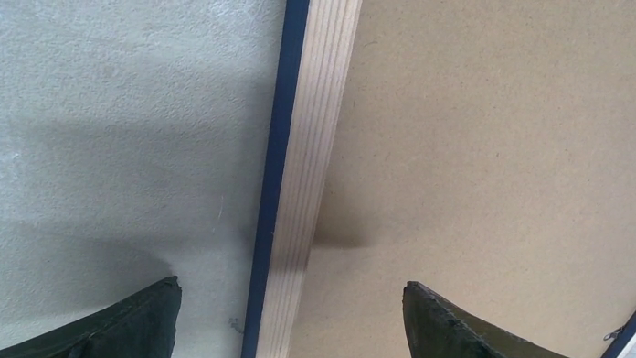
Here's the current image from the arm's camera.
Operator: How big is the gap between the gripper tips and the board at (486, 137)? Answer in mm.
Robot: 106
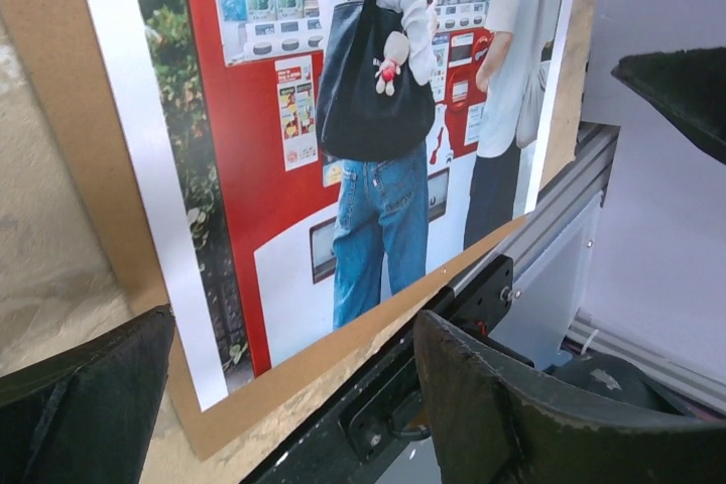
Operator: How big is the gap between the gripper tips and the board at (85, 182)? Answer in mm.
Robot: 80
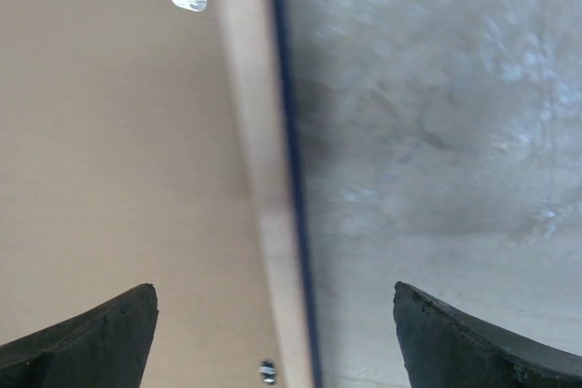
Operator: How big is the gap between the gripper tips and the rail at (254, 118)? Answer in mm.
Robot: 69
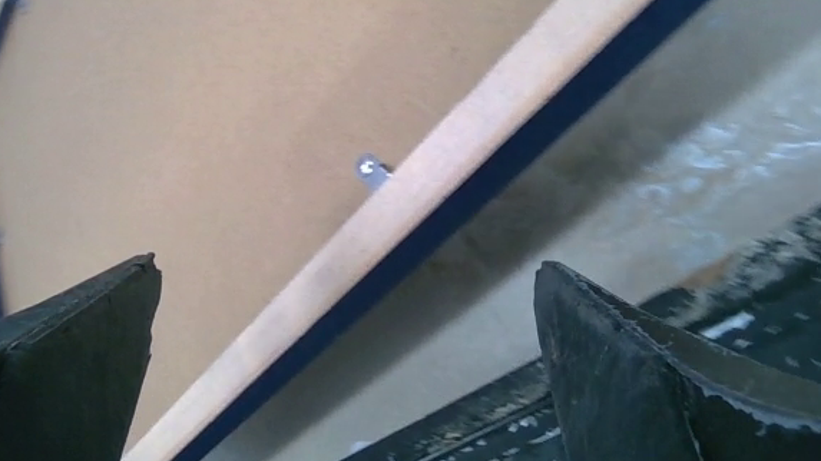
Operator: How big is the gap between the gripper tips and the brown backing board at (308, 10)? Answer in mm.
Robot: 163
